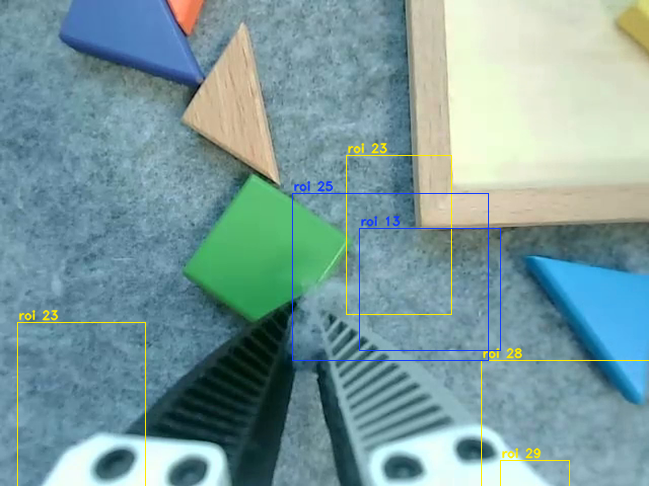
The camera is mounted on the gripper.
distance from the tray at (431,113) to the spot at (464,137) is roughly 1.3 centimetres
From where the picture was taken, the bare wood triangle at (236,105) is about 13.4 centimetres away.
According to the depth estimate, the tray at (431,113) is 13.0 centimetres from the camera.
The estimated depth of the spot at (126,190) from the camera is 14.3 centimetres.
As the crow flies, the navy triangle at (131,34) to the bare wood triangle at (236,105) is 3.9 centimetres.
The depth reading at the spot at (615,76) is 13.5 centimetres.
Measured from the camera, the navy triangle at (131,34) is 13.7 centimetres away.
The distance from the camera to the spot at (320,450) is 13.3 centimetres.
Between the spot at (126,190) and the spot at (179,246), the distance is 2.5 centimetres.
